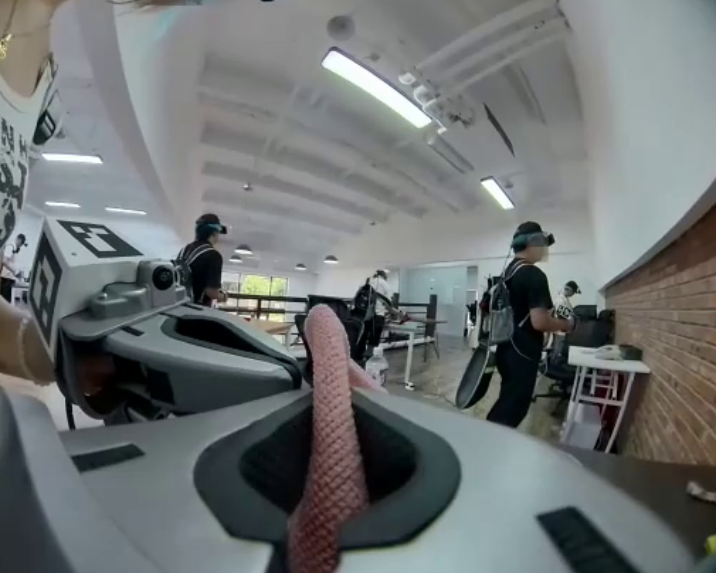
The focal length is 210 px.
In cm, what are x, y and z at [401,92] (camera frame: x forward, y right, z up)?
(151.8, 44.7, 175.7)

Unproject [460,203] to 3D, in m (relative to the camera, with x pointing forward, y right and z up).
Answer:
(4.802, 2.534, 2.004)

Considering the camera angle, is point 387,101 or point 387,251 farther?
point 387,251

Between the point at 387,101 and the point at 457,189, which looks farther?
the point at 457,189

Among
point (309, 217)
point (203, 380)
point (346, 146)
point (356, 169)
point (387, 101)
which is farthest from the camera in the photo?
point (309, 217)

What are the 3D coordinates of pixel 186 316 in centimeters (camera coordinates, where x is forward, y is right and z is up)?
(12.0, -11.8, -2.2)

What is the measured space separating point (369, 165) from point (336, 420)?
4149mm

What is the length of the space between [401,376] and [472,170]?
3.284 meters

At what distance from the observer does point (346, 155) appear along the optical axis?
3.423 metres

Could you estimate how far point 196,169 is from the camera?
3092 mm

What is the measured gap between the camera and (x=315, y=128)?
8.492 feet

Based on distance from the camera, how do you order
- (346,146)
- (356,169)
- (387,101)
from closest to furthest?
(387,101) → (346,146) → (356,169)

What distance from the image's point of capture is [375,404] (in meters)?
0.080

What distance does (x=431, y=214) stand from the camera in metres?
5.552

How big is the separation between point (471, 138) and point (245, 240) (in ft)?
17.772

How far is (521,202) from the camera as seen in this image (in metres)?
3.741

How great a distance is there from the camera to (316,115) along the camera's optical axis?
2355mm

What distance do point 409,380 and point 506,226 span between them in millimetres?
4159

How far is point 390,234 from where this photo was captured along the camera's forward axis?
18.934 feet

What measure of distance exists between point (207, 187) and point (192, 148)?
1.535 m

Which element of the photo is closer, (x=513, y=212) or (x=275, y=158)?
(x=275, y=158)

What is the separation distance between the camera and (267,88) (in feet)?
5.975

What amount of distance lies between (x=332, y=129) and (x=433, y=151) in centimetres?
167.7
